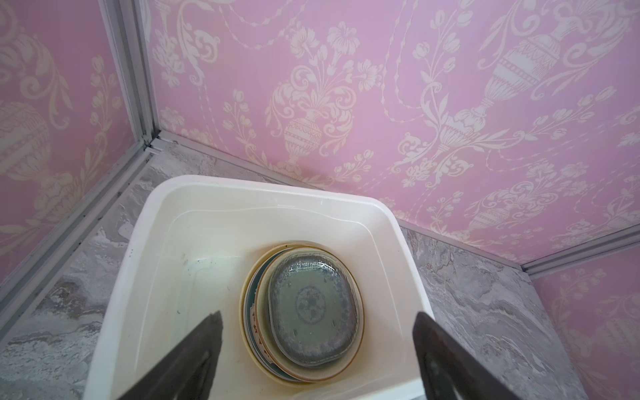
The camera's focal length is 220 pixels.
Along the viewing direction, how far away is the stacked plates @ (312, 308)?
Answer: ~36 centimetres
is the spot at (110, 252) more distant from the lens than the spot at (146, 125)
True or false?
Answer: False
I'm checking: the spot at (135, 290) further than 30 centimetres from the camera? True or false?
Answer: False
